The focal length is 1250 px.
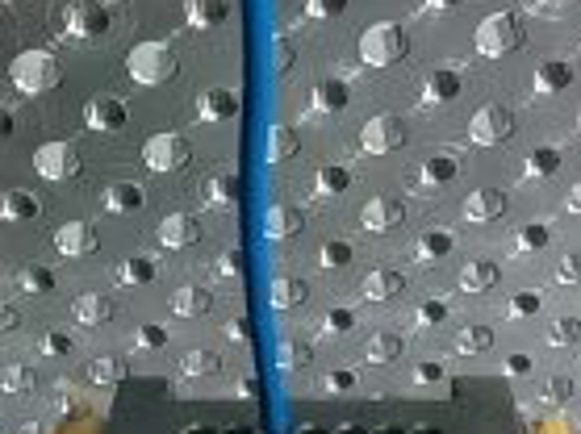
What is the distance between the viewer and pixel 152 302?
26.2 centimetres

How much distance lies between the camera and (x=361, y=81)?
0.23 m

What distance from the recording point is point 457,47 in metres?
0.22

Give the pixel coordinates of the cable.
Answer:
(261, 135)

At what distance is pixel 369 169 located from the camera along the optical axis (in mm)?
240

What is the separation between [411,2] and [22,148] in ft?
0.25

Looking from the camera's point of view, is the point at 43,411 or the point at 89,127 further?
the point at 43,411

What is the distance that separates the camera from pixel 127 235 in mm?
249

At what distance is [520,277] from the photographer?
0.867 feet

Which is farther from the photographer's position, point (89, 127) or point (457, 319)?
point (457, 319)

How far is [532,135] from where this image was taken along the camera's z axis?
0.781 feet

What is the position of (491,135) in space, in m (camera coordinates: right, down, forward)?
(0.038, -0.015, 0.238)

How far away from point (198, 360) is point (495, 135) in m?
0.09

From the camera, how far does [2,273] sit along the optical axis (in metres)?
0.25

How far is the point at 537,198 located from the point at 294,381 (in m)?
0.07

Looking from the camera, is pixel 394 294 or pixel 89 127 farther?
pixel 394 294

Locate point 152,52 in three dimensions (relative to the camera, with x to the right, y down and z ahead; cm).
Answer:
(-2.4, -2.9, 22.0)

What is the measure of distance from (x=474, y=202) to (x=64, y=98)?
82 millimetres
